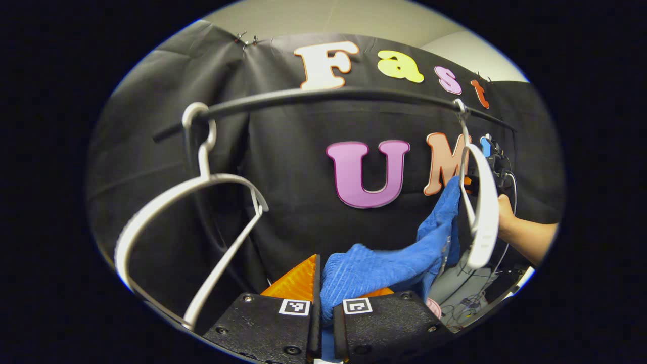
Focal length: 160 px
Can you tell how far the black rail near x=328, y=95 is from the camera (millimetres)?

128 mm

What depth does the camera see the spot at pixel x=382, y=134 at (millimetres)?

547 mm

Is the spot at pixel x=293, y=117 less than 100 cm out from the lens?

yes

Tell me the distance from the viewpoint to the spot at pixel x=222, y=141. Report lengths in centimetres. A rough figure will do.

42 cm

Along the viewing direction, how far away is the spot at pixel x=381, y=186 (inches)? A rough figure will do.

23 in

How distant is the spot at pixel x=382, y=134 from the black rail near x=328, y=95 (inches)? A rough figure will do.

19 in

